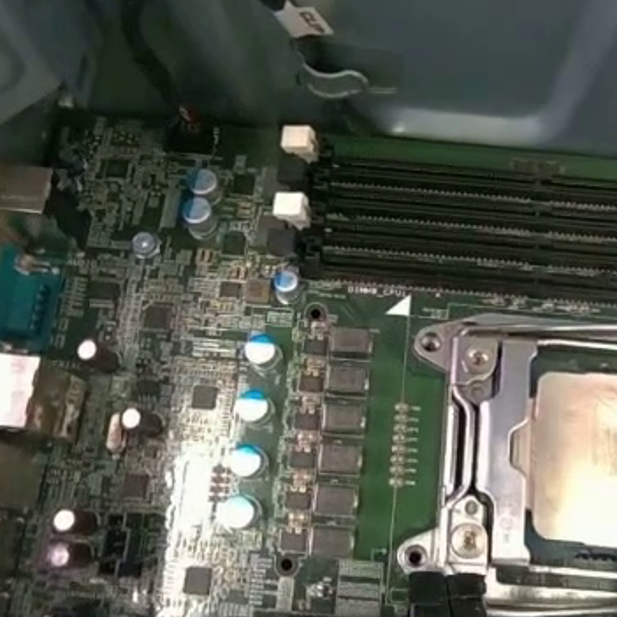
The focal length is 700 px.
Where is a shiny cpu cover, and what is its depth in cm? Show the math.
Position in the image: (486, 435)
Edges: (599, 324), (599, 614)
Size in pixels = 614 - 324 = 290 px
Real size: about 7.5 cm
Distance = focal length * real size / size in pixels = 700 * 7.5 / 290 = 18.1 cm
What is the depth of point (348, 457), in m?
0.178
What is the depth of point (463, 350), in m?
0.186
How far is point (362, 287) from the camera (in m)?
0.194
